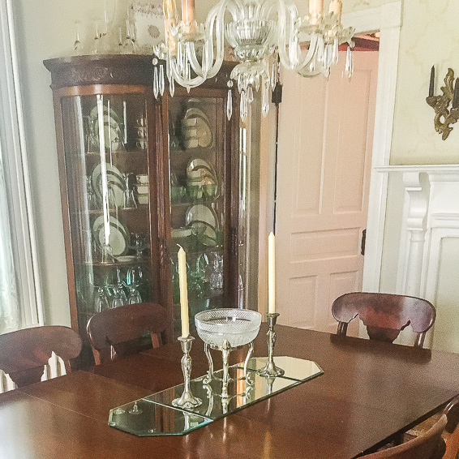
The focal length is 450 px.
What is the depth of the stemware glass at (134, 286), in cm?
240.4
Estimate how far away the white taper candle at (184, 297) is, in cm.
117.4
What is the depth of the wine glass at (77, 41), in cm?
222.9
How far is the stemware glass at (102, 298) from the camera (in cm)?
235.2
